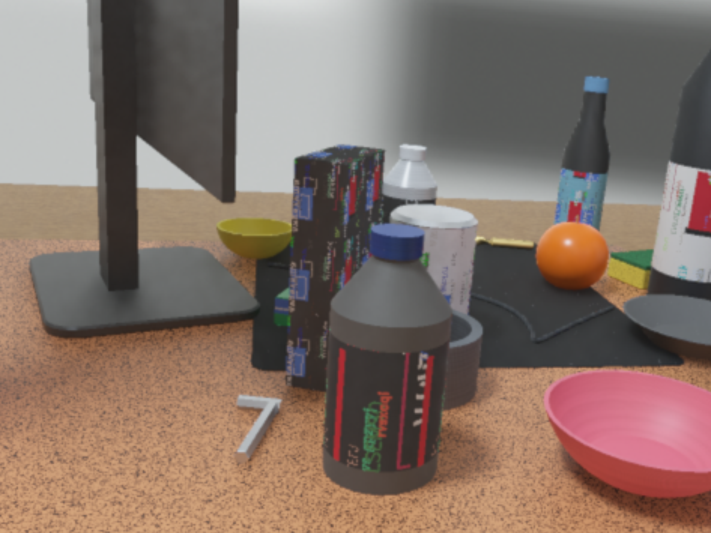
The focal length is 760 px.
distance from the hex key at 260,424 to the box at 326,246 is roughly 12.3 centimeters
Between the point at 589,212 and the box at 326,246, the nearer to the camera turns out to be the box at 326,246.
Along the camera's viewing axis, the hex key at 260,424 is 48.7 centimeters out.
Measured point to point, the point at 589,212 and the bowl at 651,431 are 47.7 centimeters apart.
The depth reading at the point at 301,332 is 54.2 centimeters.
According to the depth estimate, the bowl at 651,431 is 49.3 centimeters from the camera.
